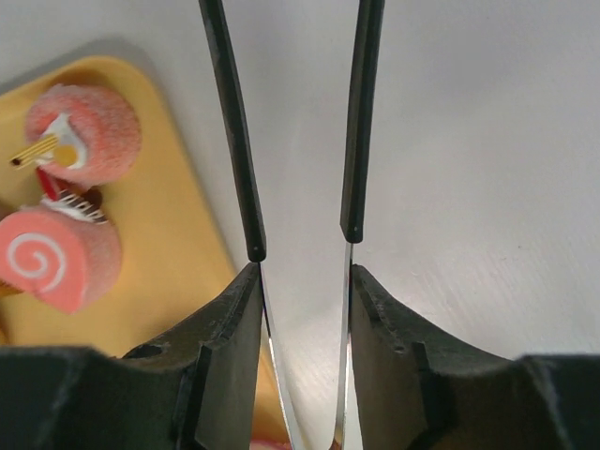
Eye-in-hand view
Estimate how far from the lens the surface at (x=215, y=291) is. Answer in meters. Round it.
0.24 m
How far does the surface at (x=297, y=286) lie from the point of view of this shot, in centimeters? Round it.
24 cm
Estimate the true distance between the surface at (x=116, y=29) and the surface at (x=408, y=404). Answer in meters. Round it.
0.24 m
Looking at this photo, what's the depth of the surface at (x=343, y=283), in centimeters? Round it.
23 cm
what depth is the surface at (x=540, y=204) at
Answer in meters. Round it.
0.21 m
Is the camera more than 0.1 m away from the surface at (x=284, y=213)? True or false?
true
